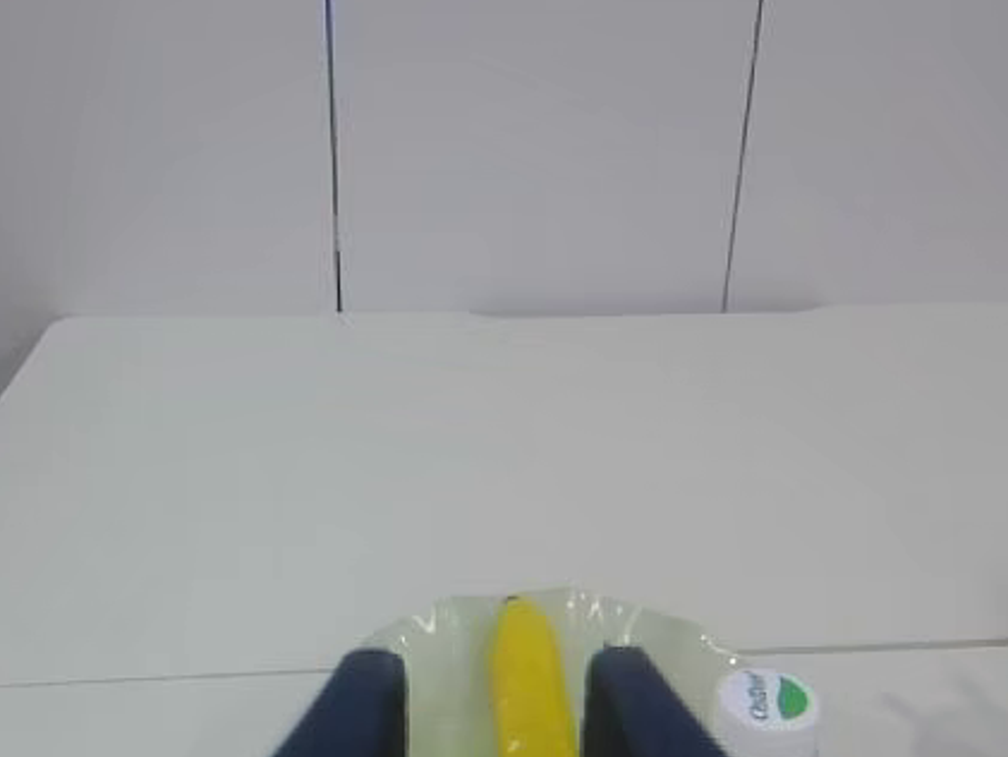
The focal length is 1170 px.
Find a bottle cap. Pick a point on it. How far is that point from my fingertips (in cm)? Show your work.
Where the fingertips would meet: at (495, 734), depth ≈ 12.0 cm
Bottle cap: at (764, 719), depth ≈ 34.4 cm
Forward = object depth - fingertip depth = 34.4 - 12.0 = 22.4 cm
Right of the fingertips ≈ 8.3 cm
Down from the fingertips ≈ 5.4 cm
Distance = sqrt(forward^2 + right^2 + down^2) = sqrt(22.4^2 + 8.3^2 + 5.4^2) = 24.5 cm
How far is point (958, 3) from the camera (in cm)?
111.5
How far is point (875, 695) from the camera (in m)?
0.646
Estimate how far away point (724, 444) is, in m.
0.932
